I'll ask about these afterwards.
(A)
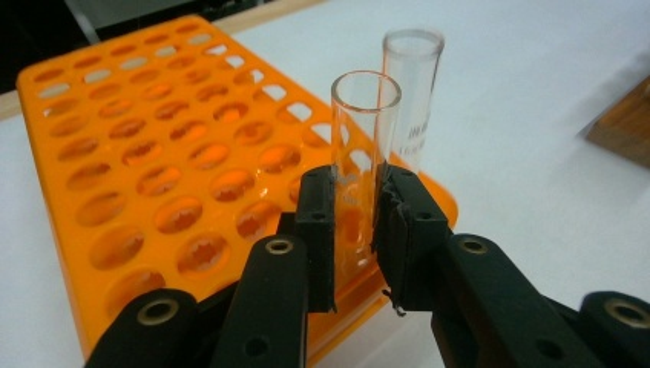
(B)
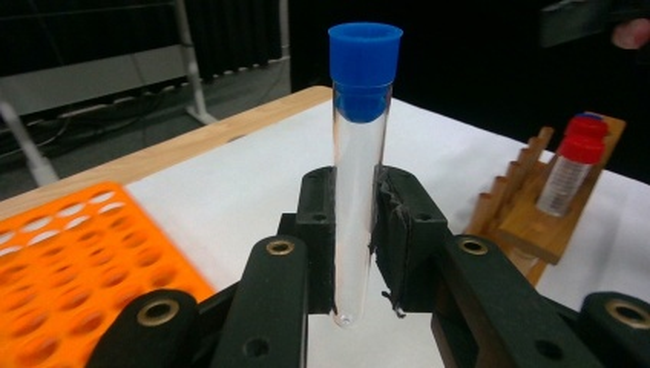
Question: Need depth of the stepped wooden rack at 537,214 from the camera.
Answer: 21.4 cm.

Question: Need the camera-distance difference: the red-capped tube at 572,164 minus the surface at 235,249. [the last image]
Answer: -9.6 cm.

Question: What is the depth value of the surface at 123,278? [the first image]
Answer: 10.8 cm.

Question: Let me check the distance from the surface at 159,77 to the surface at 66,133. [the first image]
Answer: 5.7 cm.

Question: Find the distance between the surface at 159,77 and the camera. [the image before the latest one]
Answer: 19.3 cm.

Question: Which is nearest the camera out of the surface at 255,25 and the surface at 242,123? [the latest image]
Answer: The surface at 242,123.

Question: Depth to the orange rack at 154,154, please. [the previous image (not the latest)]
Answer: 15.3 cm.

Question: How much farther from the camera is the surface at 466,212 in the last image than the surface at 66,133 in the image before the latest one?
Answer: 17.8 cm.

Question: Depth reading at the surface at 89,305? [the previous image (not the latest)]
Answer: 10.2 cm.

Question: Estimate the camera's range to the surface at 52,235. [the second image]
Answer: 23.8 cm.

